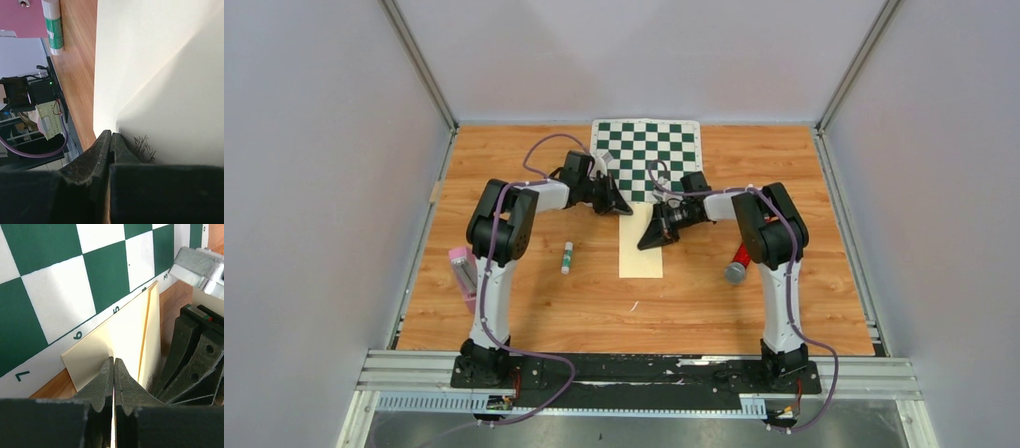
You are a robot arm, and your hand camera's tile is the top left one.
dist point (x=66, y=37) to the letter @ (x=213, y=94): 23.7 cm
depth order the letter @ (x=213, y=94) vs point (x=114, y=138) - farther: point (x=114, y=138)
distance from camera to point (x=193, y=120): 6.6 cm
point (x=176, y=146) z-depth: 8.1 cm
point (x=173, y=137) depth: 8.1 cm
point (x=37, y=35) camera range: 42.3 cm
